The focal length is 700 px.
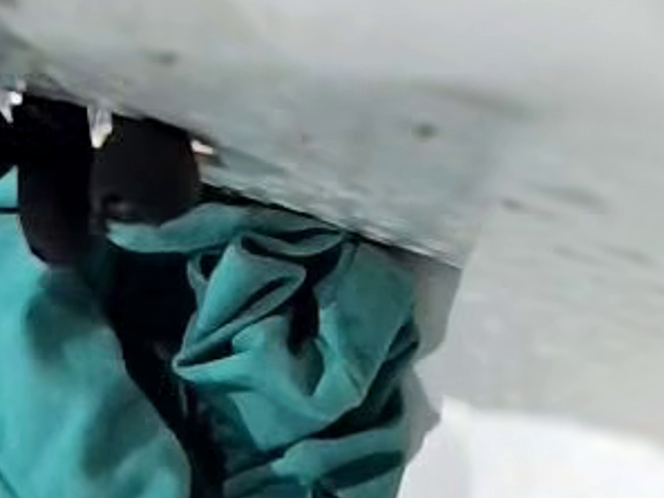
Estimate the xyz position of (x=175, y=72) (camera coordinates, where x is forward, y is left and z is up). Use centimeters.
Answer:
(8.3, 1.9, 2.2)

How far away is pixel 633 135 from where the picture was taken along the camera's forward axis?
0.215 ft

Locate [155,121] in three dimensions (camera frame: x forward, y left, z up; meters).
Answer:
(0.103, 0.027, 0.019)

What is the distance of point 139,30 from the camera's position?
2.99 inches

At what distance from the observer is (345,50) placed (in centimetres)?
6.6

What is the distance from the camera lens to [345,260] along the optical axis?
0.196 meters

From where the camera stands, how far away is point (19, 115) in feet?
0.421

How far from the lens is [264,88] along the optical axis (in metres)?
0.079

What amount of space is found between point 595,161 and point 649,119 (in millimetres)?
16

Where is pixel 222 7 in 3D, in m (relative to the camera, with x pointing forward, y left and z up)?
(0.067, 0.011, 0.024)

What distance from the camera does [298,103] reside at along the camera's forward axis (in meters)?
0.082

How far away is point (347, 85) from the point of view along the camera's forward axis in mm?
72

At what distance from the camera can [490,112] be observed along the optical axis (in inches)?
2.73

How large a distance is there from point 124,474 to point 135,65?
96mm

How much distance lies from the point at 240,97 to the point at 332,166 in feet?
0.106
